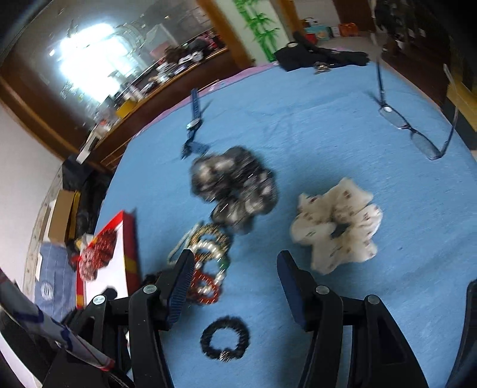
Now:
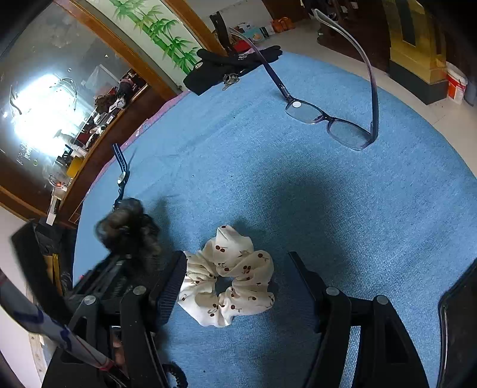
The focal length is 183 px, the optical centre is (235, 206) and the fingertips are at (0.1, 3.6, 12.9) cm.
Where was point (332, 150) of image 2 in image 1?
[414, 153]
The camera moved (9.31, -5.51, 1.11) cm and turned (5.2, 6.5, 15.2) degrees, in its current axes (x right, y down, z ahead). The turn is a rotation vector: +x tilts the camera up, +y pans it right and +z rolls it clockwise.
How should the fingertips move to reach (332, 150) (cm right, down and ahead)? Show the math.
Match in image 1: (414, 153)
Lens distortion: too large to triangulate
Depth by eye ≈ 16.9 cm
Right of the camera ≈ 10.4 cm
Down from the camera ≈ -5.9 cm
From the fingertips = (right, down, depth) − fingertips = (10.4, -5.9, 16.9) − (0.1, 3.6, 12.9) = (10.3, -9.5, 4.0) cm
Between the fingers? no
